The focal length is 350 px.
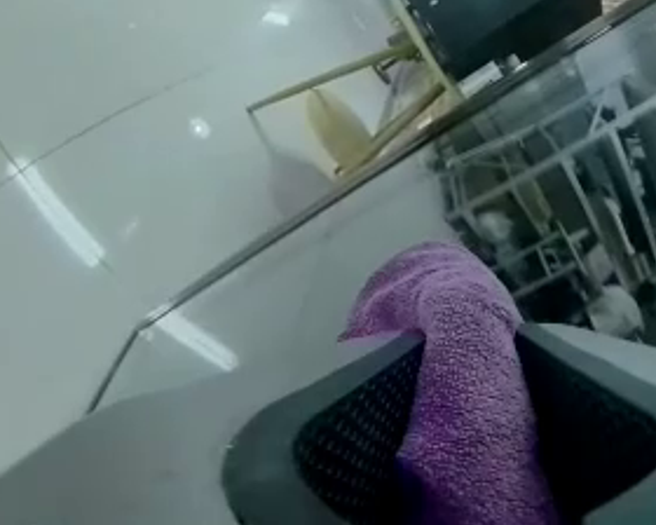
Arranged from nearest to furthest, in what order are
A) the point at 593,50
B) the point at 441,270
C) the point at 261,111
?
the point at 441,270 → the point at 593,50 → the point at 261,111

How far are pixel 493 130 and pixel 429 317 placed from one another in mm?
234

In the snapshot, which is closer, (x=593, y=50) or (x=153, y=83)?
(x=593, y=50)

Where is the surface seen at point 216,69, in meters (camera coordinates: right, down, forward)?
(-0.469, -0.695, 1.268)

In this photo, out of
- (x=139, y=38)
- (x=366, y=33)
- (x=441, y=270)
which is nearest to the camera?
(x=441, y=270)

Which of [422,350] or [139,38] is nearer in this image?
[422,350]

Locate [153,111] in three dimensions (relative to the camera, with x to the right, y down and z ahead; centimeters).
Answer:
(-53.4, -39.8, 99.8)

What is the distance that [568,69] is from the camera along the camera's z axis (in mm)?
224

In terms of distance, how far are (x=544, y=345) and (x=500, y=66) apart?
0.90m

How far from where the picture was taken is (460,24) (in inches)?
28.04

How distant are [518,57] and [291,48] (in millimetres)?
1413

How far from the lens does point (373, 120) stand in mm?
2173

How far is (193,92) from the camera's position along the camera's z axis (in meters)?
1.14

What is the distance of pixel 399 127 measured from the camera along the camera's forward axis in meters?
1.03

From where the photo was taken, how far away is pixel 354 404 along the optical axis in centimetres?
8.3

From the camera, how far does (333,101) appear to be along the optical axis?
1.25 meters

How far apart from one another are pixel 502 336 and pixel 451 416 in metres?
0.03

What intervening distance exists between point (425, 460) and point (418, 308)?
4.3 cm

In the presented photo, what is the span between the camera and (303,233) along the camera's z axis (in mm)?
424

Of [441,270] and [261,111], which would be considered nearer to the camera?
[441,270]

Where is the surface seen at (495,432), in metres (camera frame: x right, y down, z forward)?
(0.039, 0.046, 0.085)

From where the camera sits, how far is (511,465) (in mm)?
82

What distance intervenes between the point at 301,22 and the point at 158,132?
1.54 metres
